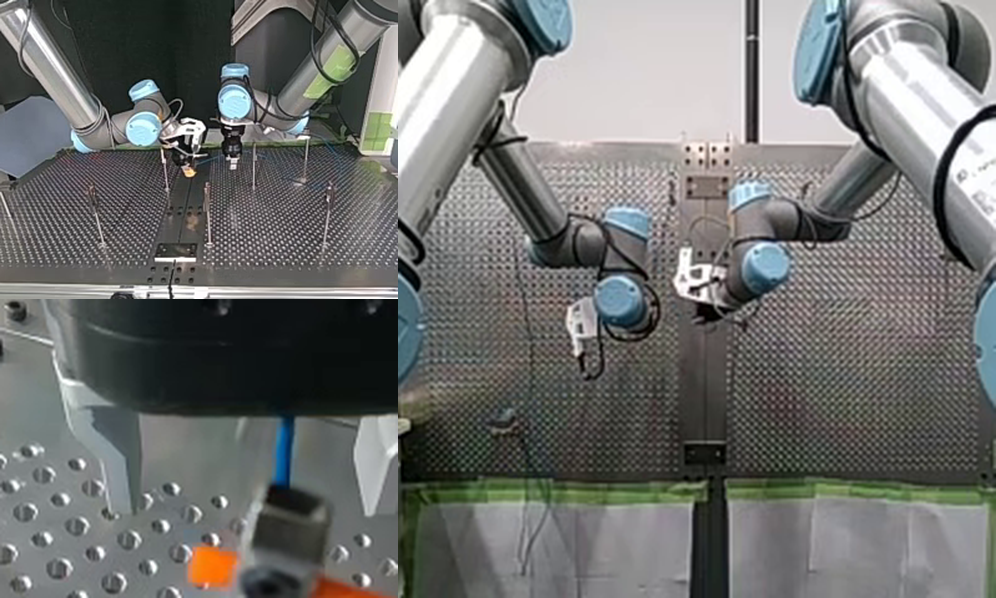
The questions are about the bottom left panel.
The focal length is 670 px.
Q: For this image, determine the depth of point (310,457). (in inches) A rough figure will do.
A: That's 12 in.
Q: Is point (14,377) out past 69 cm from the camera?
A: no
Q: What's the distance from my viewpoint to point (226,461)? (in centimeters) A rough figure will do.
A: I'd say 29 cm.
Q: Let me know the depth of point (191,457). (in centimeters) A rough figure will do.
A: 29 cm or so.
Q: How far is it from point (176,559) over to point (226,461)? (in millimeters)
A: Estimated: 54 mm.
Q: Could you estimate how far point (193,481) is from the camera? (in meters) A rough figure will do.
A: Estimated at 0.28 m.
